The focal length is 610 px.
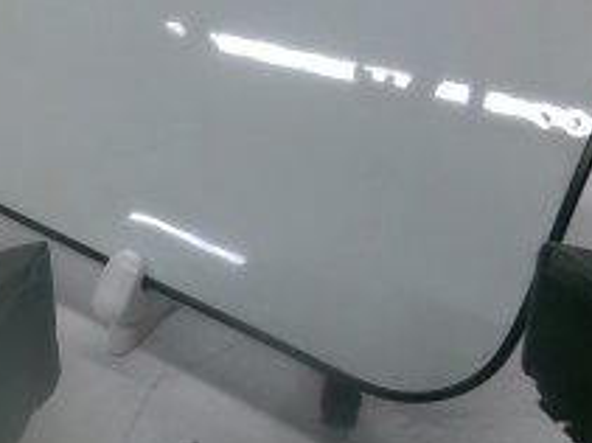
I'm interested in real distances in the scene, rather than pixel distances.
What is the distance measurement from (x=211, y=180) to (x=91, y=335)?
6.8 centimetres

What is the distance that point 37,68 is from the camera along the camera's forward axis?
0.677 ft

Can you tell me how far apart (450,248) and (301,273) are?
0.132 feet

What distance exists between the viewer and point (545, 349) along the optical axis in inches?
3.83

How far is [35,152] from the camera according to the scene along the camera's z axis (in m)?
0.203

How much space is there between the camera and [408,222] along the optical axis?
16.6 cm

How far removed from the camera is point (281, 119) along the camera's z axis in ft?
0.587

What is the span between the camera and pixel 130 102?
0.194 m

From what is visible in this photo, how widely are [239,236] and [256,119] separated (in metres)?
0.035

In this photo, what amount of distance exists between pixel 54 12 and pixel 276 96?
0.090 meters

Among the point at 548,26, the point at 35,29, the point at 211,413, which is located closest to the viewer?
the point at 548,26

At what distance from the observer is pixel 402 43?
171mm

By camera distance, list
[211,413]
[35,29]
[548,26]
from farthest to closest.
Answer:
[35,29]
[211,413]
[548,26]

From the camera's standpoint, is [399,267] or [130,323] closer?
[399,267]

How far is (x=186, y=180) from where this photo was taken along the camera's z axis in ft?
0.609

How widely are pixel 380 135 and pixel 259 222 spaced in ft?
0.137

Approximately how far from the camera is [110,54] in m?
0.198

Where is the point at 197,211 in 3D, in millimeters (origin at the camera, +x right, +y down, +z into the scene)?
(-30, -3, 184)

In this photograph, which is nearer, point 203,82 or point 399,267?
point 399,267

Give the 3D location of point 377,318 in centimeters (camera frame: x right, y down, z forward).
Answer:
(2.1, 2.6, 16.6)

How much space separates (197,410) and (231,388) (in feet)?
0.043

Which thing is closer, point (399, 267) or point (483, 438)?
point (399, 267)

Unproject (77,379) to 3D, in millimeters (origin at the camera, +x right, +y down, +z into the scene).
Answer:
(-69, 50, 185)
